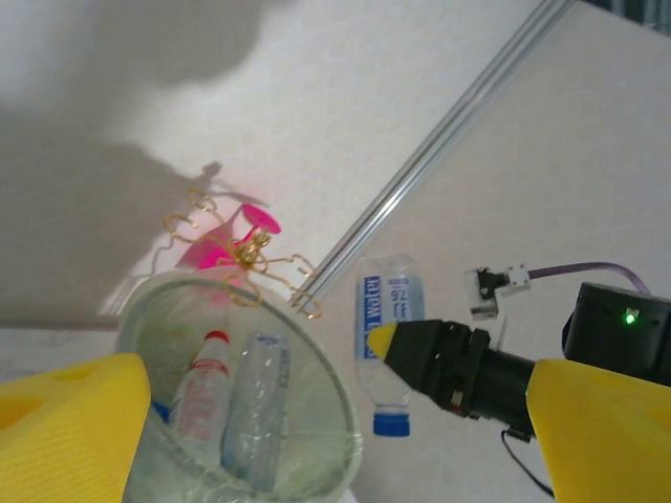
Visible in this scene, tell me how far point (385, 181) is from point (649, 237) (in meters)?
0.469

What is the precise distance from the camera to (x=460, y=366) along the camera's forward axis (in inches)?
12.22

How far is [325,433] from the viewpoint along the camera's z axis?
18.06 inches

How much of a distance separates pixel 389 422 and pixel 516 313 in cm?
45.0

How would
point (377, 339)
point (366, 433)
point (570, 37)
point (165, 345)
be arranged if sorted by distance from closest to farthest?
point (377, 339), point (165, 345), point (570, 37), point (366, 433)

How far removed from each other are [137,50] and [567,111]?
0.684 m

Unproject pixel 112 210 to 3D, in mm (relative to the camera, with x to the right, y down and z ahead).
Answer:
(-310, -55, 571)

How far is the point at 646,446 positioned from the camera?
60 millimetres

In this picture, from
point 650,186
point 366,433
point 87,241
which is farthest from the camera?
point 366,433

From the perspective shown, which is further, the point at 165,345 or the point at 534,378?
the point at 165,345

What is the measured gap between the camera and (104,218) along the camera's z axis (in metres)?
0.573

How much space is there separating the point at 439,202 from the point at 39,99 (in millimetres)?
674

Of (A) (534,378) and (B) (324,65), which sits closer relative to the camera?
(A) (534,378)

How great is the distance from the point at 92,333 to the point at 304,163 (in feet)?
1.474

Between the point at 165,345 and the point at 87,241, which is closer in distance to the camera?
the point at 165,345

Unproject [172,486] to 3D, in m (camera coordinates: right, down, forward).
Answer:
(-0.116, 0.170, 0.291)

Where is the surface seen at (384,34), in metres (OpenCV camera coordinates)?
(0.075, -0.322, 0.608)

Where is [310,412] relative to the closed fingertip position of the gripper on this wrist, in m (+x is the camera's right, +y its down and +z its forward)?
(-0.029, 0.165, 0.395)

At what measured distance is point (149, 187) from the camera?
577 mm

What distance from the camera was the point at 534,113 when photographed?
75.4 cm

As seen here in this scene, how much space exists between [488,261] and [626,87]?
36.0 centimetres

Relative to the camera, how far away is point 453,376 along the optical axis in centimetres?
31.3

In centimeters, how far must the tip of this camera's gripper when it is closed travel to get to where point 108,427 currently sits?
4.8

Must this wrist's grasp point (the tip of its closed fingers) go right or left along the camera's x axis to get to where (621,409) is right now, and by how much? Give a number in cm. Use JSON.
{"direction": "right", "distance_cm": 4.7}

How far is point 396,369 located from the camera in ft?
1.088

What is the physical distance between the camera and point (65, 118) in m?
0.459

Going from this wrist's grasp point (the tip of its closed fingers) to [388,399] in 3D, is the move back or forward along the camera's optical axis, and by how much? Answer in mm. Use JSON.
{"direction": "forward", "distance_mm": 256}
